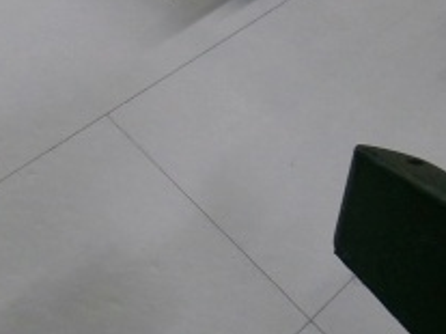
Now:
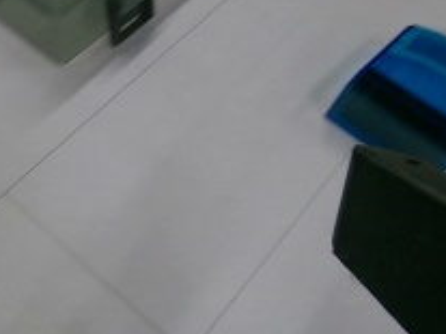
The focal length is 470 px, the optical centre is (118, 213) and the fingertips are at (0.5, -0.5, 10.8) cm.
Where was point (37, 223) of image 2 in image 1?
[140, 150]
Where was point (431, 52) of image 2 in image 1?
out of view
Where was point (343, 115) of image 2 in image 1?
out of view
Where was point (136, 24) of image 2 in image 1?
out of view
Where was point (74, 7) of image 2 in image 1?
out of view
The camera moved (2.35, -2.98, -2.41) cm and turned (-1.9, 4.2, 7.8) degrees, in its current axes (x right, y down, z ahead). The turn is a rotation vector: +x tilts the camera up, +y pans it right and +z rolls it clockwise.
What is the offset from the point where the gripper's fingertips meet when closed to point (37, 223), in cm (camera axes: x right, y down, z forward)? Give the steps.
Same point in image 1: (140, 150)
Lens distortion: small
Corrected for the turn = (140, 150) rotated by (1.9, -4.2, -7.8) degrees = (96, 134)
Parallax in y = 134 - 223 = -89 px
Pixels from centre = 134 - 213 = -79 px
Depth = (focal length * move down - pixels from centre * move ahead) / parallax = (470 * (-2.98) - (-79) * (-2.41)) / (-89) = (-1400.6 - 190.39) / (-89) = -1590.99 / (-89) = 17.9 cm
Right of the camera = (x - centre x) * depth / focal length = (37 - 118) * 17.9 / 470 = -3.1 cm
Down from the camera = (y - centre y) * depth / focal length = (223 - 213) * 17.9 / 470 = 0.4 cm
Offset = (right, down, depth) - fingertips = (-3.1, 0.4, 17.9) - (0.5, -0.5, 10.8) = (-3.6, 0.9, 7.1) cm
Between the fingers? no
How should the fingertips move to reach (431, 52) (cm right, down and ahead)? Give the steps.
Same point in image 1: out of view, so can't triangulate
Depth by eye ~ 20.0 cm
Right of the camera ~ 13.5 cm
Down from the camera ~ -6.9 cm
Offset = (right, down, depth) - fingertips = (13.5, -6.9, 20.0) - (0.5, -0.5, 10.8) = (13.0, -6.4, 9.2) cm
Between the fingers? no
